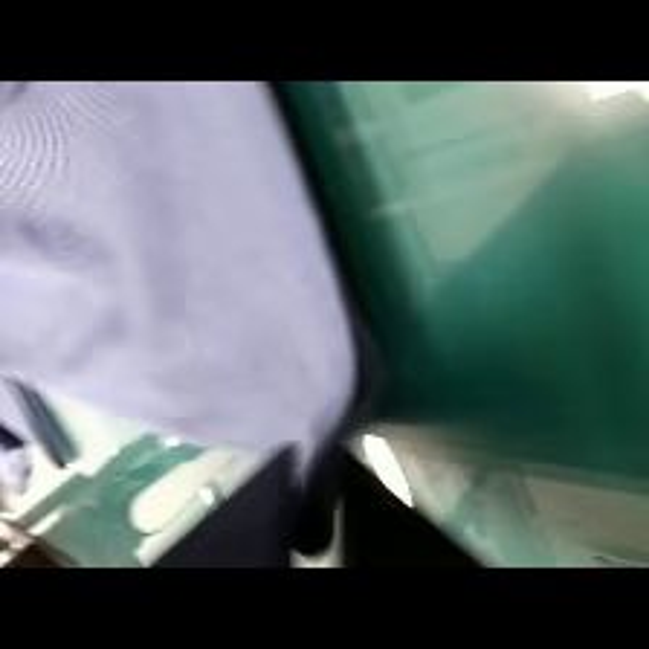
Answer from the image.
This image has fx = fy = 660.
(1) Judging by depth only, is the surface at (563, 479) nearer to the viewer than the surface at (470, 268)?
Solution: No
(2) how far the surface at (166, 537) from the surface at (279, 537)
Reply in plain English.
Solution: As the crow flies, the surface at (166, 537) to the surface at (279, 537) is 289 millimeters.
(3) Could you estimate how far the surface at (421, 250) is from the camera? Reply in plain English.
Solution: Measured from the camera, the surface at (421, 250) is 140 millimeters away.
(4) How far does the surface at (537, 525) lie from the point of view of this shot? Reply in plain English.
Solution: The surface at (537, 525) sits 173 millimeters from the camera.
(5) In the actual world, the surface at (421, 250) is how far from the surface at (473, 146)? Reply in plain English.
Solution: As the crow flies, the surface at (421, 250) to the surface at (473, 146) is 26 millimeters.
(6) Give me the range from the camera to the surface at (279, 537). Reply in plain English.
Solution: Relative to the camera, the surface at (279, 537) sits at a depth of 115 millimeters.
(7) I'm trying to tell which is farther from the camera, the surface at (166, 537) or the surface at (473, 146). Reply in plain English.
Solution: Comparing the surface at (166, 537) with the surface at (473, 146), the object at greater depth is the surface at (166, 537).
